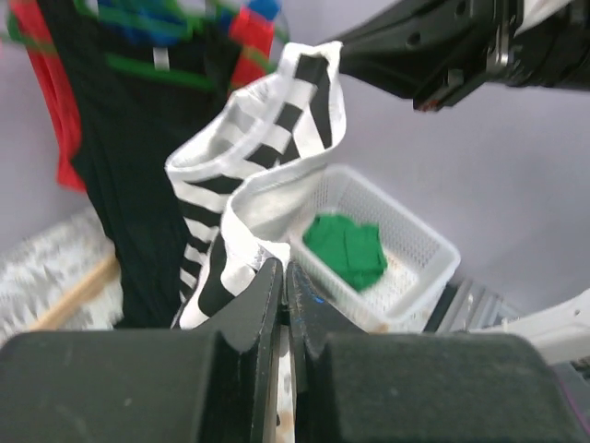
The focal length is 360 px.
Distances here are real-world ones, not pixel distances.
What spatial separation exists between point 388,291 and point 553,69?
1.919 feet

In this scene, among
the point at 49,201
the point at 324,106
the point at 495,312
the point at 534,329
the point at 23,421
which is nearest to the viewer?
the point at 23,421

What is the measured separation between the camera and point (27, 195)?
675 mm

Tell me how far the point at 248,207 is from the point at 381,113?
592mm

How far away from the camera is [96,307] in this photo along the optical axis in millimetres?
633

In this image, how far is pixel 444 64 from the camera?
0.226 m

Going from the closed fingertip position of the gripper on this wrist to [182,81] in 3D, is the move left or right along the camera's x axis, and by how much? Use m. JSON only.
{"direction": "left", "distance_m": 0.153}

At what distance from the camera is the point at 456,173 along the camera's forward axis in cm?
69.7

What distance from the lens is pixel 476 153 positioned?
65.7 cm

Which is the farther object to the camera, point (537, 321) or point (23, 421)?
point (537, 321)

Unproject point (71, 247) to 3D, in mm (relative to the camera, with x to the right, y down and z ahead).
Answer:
(-426, 45, 707)

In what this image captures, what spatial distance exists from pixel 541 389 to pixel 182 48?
56.6cm

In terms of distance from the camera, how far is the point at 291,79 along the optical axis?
0.270 meters

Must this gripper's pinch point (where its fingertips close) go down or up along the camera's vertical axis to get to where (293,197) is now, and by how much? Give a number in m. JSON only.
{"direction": "up", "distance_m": 0.036}

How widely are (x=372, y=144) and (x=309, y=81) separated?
0.542 m

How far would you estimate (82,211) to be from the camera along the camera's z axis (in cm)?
77.4

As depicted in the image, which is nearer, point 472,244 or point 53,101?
point 53,101

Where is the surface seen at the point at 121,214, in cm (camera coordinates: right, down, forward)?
(-28.0, -1.7, 60.5)

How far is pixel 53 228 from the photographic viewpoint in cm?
73.1

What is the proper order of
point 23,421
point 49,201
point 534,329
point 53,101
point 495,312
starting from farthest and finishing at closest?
point 495,312 > point 49,201 > point 53,101 > point 534,329 > point 23,421

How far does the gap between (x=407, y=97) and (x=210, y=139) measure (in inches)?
6.60

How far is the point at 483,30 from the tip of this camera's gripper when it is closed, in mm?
169

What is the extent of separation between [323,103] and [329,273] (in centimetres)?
42.0

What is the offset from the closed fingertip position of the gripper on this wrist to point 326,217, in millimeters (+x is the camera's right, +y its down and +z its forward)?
(90, -35, 670)

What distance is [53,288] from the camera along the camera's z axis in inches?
25.38

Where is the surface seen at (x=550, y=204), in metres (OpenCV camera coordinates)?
(0.463, -0.036, 0.628)
